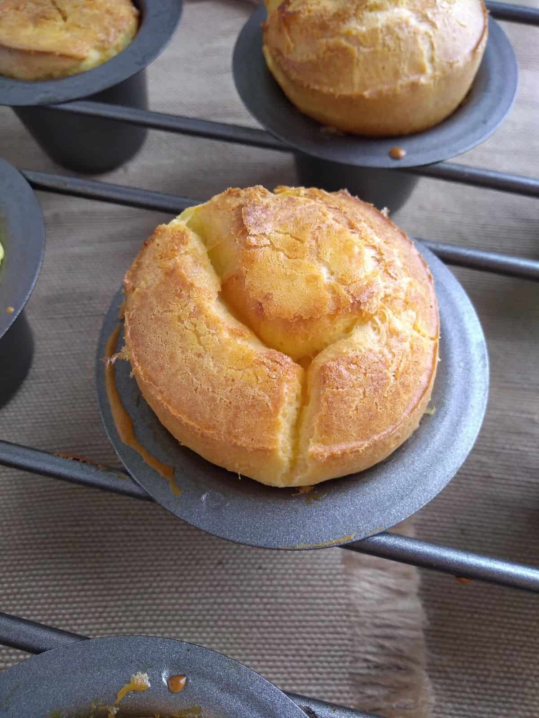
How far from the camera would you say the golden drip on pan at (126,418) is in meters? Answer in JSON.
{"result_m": 0.243}
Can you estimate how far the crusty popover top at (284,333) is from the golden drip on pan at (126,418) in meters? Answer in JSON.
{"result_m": 0.052}
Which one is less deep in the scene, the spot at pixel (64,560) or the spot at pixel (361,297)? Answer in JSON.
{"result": "spot at pixel (361,297)"}
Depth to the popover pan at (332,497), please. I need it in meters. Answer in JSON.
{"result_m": 0.228}
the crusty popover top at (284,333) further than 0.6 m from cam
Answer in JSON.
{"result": false}
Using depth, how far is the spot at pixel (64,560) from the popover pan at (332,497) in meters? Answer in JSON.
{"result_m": 0.104}
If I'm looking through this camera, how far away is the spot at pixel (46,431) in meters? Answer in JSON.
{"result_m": 0.313}
